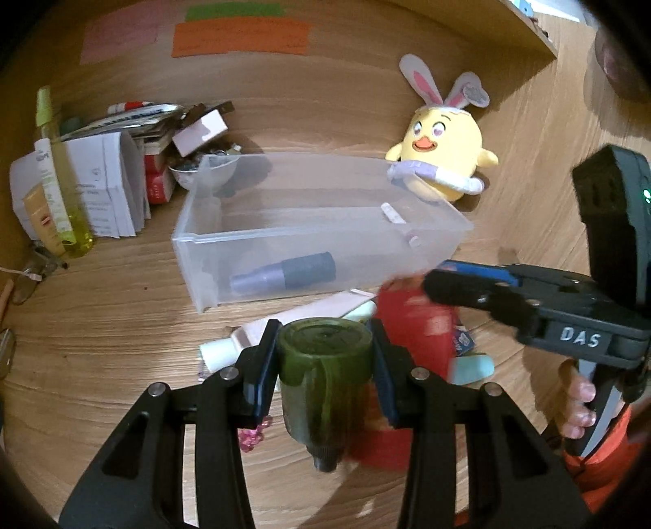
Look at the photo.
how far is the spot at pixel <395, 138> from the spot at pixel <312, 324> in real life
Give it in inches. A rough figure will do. approximately 18 inches
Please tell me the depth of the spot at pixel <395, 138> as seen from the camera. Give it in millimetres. approximately 438 millimetres
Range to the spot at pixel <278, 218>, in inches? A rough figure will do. approximately 12 inches
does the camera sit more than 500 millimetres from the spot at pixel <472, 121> no
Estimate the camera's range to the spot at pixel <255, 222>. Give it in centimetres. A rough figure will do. approximately 29 centimetres
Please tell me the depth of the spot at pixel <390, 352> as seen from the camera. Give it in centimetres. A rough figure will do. approximately 9 centimetres
